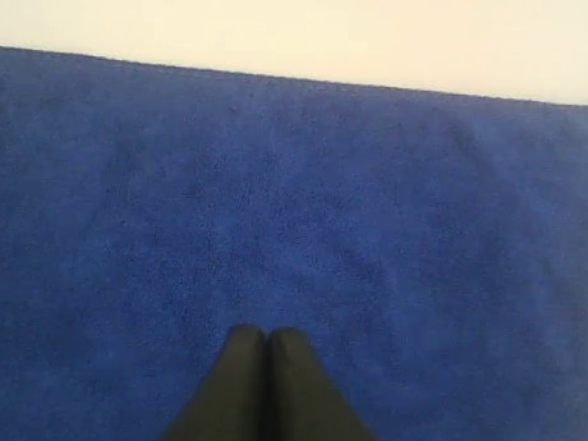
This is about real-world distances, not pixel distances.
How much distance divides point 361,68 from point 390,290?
0.10 metres

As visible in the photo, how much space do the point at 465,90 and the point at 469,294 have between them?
95 millimetres

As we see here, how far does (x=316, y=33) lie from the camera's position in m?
0.27

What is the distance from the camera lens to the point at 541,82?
27.0 cm

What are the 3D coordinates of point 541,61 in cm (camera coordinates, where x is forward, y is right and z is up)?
(27.3, 10.5, 6.7)

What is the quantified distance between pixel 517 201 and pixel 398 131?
0.05m

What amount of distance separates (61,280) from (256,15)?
0.451 feet

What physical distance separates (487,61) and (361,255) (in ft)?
0.37

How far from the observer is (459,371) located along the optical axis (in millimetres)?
208

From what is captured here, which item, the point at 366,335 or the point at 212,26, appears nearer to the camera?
the point at 366,335

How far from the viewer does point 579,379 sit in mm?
212

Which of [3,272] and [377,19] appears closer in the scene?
[3,272]

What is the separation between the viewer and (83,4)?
256 millimetres

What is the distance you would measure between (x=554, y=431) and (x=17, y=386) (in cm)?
16.9

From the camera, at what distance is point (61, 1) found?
0.838 feet

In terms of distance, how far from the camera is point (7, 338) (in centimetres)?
20.0

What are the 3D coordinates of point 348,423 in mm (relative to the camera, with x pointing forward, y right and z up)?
(84, 7, -27)

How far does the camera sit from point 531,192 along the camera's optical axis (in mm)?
228

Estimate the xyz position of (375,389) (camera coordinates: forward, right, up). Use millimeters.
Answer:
(204, 26, -54)

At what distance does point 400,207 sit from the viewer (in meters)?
0.22

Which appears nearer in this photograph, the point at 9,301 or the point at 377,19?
the point at 9,301
